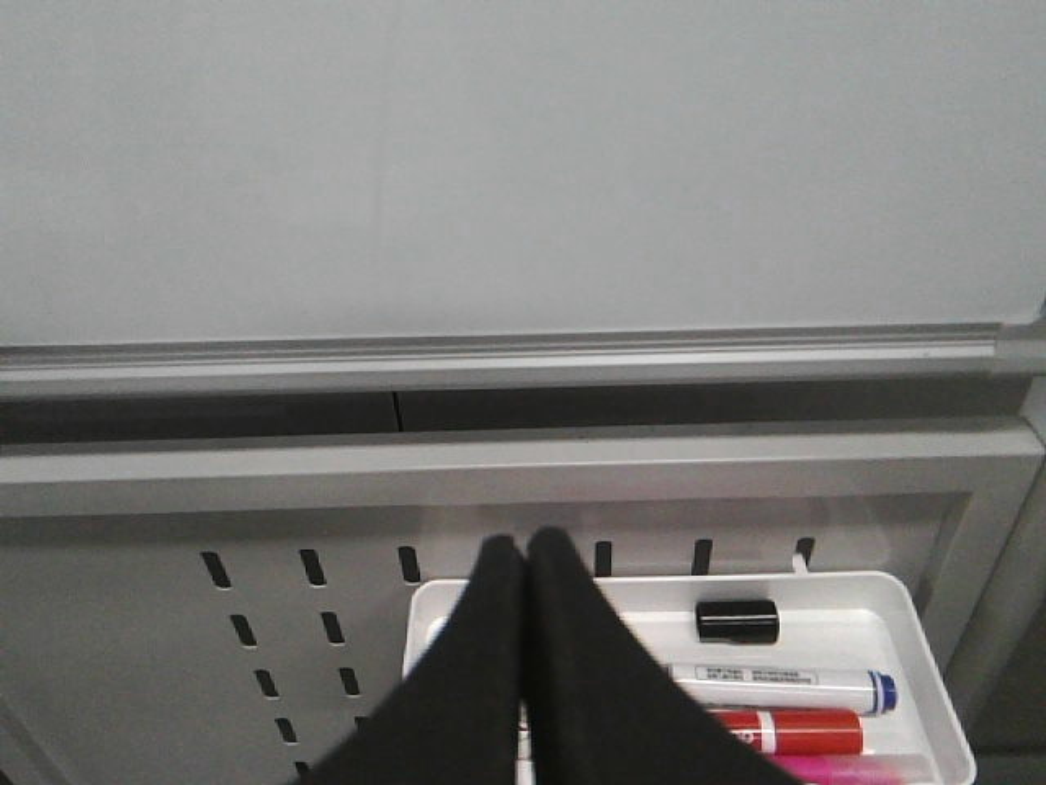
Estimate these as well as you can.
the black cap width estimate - 1.9 centimetres.
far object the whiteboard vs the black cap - The black cap.
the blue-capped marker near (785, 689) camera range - 32.8 centimetres.
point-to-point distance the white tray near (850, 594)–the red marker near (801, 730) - 6.8 centimetres.
